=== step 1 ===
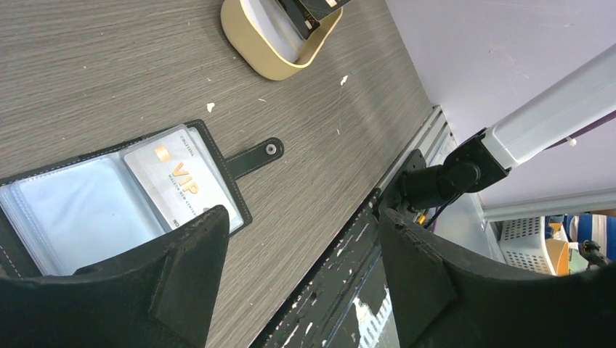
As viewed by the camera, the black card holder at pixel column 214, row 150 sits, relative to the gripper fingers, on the left.
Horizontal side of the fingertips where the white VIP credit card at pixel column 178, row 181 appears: left
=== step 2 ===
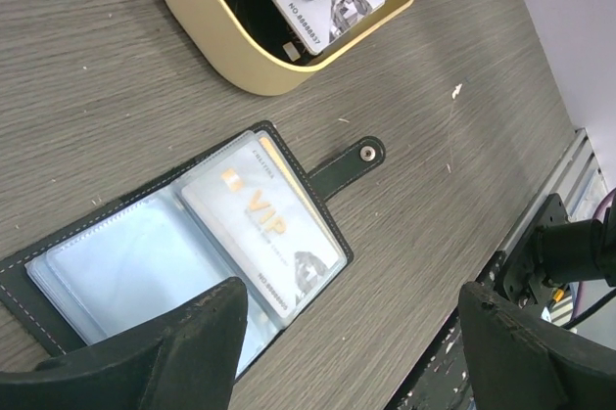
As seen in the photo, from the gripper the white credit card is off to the left.
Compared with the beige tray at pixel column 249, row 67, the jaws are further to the right in the image.
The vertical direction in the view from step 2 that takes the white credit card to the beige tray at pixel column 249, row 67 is up.
